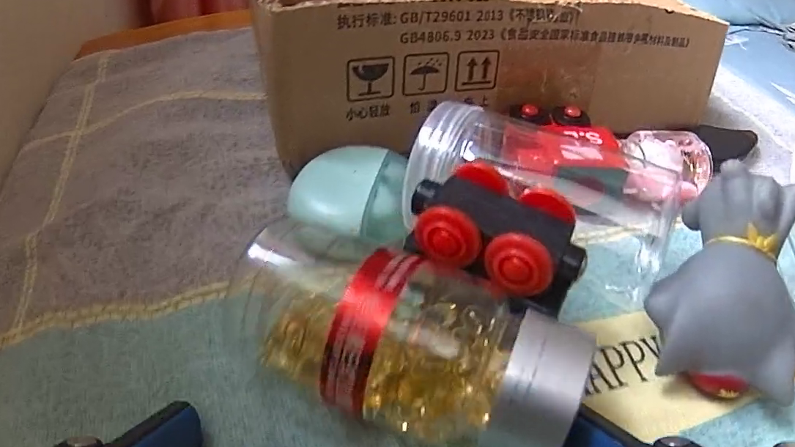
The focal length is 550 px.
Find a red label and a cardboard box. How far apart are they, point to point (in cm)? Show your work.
Red label: at (367, 303), depth ≈ 13.4 cm
Cardboard box: at (371, 28), depth ≈ 20.3 cm
Difference across the image ≈ 10.6 cm
Depth difference = 20.3 − 13.4 = 6.9 cm
Straight-line distance = √(difference across the image² + depth difference²) = √(10.6² + 6.9²) = 12.6 cm
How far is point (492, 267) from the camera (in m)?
0.147
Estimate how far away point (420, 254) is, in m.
0.153
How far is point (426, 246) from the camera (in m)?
0.151
